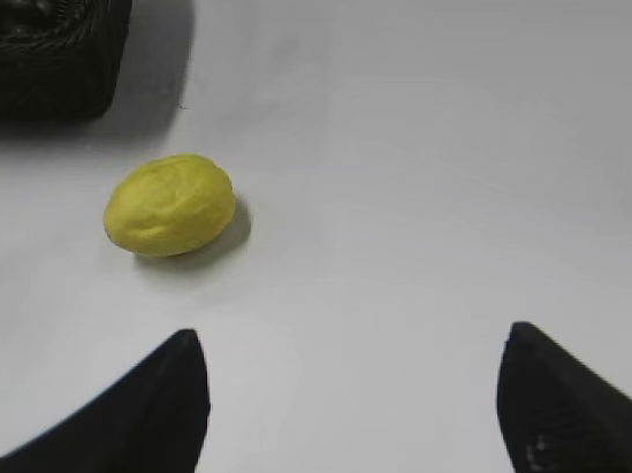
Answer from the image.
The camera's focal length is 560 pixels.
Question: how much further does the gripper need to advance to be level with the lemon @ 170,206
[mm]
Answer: around 225 millimeters

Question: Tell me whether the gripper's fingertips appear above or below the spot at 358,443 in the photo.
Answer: above

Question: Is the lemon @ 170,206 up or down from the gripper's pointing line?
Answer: down

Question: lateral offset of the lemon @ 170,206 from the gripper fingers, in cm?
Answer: left: 10.8 centimeters

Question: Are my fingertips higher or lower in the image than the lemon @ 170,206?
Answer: lower

